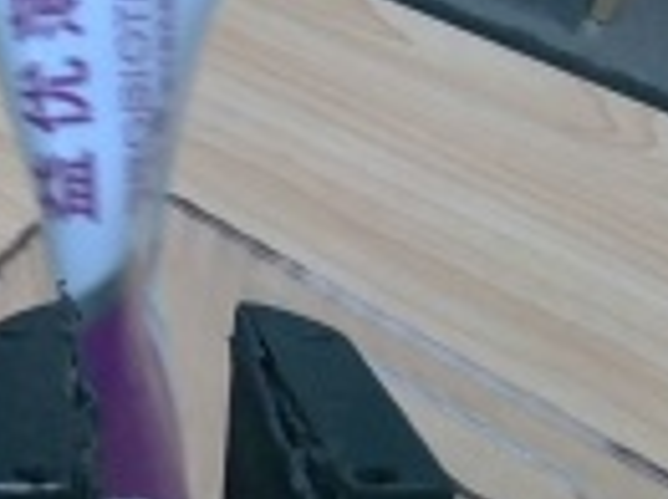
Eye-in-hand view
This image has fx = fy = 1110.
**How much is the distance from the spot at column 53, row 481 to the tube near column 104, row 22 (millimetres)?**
Best guess: 59 mm.

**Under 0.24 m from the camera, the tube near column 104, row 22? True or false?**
True.

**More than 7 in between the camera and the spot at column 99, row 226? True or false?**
False.

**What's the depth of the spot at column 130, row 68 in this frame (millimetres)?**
Estimated at 112 mm.

